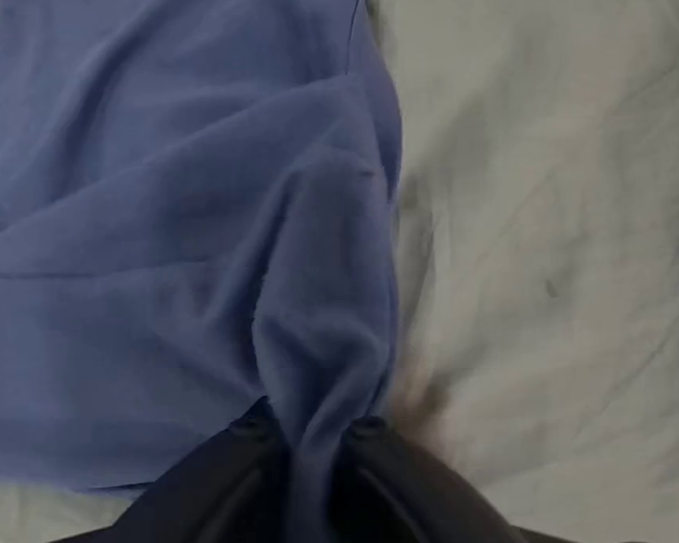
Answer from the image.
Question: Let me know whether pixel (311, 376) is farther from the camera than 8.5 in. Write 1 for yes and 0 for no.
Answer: 0

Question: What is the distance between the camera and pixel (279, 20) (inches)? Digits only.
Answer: 6.4

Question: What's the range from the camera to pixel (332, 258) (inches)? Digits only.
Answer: 4.8

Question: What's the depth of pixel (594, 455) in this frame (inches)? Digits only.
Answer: 4.2

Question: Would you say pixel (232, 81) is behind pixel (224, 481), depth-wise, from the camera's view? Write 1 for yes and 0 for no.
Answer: 1

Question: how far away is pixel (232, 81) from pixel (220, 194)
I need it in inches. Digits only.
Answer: 2.1

